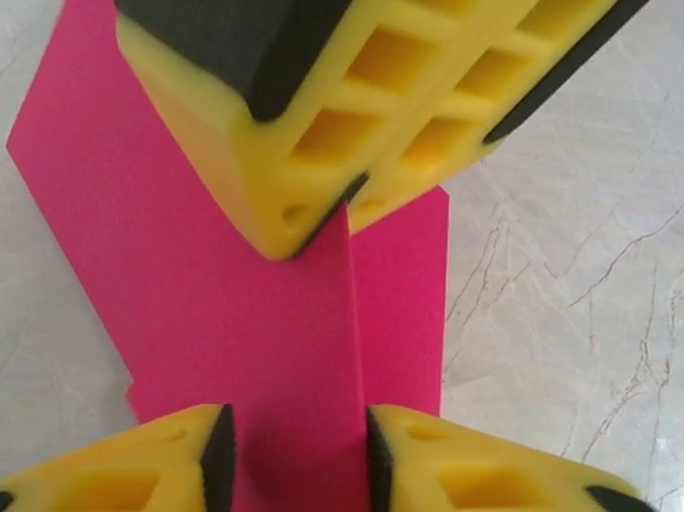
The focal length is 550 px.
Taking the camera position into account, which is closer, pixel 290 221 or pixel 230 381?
pixel 290 221

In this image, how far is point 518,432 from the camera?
13.4cm

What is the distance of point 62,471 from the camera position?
0.218 ft

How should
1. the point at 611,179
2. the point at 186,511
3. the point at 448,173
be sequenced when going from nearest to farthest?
the point at 186,511 < the point at 448,173 < the point at 611,179

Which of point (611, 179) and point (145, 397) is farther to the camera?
point (611, 179)

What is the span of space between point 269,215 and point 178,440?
0.03 m

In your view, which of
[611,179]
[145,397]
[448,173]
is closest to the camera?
[448,173]

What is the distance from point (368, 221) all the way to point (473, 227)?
2.96 inches

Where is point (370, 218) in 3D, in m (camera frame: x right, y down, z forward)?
(0.004, -0.006, 0.089)

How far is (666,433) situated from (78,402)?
139mm

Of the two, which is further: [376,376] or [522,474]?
[376,376]

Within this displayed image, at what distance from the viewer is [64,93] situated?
146 mm

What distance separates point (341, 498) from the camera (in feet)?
0.29

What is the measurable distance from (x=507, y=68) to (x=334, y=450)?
0.200ft

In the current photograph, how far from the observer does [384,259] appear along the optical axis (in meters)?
0.15

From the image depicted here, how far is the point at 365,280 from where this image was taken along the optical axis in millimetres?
147

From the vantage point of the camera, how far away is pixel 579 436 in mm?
134

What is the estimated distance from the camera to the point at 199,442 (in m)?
0.07

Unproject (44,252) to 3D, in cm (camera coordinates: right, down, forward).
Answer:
(-8.5, -0.1, 15.0)

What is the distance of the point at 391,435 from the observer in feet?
0.26

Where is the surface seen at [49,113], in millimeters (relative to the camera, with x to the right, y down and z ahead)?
(-84, -41, 149)

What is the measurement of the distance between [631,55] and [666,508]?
0.14 m

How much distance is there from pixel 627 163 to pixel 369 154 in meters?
0.13
